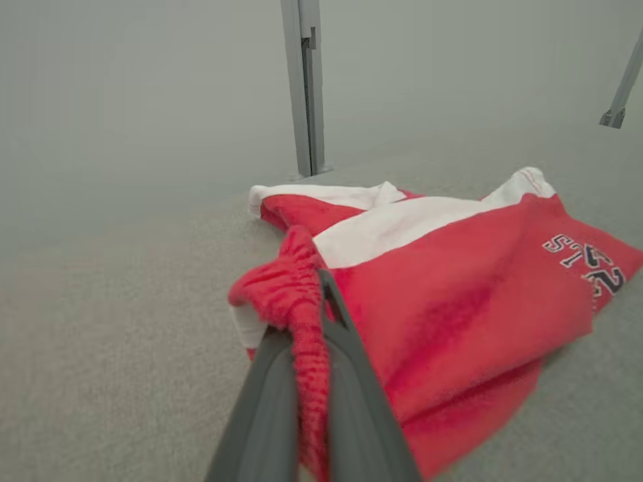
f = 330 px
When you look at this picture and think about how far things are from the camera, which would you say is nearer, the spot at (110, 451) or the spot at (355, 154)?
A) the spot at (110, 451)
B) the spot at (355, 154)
A
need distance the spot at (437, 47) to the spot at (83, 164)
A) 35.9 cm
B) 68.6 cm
B
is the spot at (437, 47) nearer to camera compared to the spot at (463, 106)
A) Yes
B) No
A
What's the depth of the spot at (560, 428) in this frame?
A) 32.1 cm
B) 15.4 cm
B
